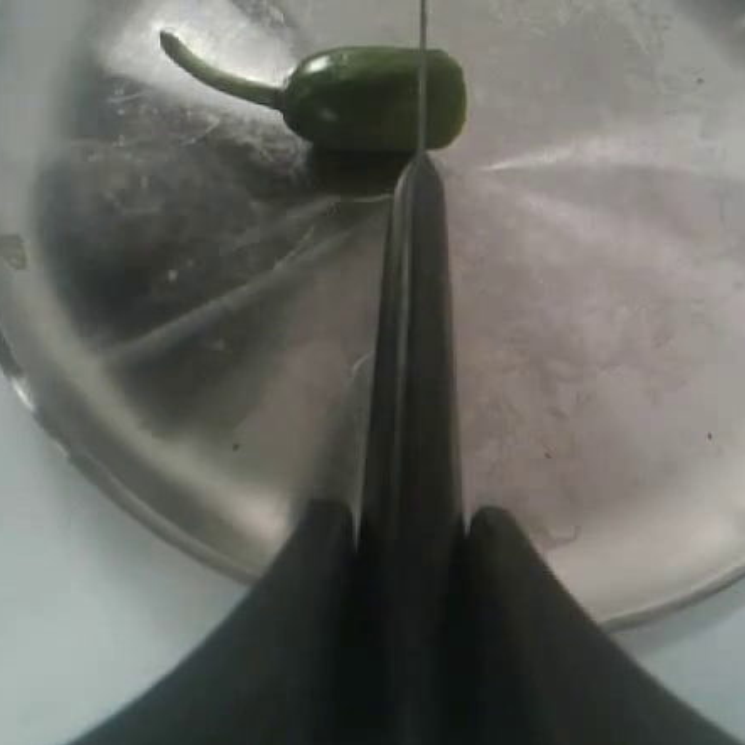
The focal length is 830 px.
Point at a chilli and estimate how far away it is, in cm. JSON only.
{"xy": [371, 98], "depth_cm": 21.1}
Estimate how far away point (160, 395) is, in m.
0.20
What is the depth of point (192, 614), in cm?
18.0
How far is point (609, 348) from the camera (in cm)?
22.4
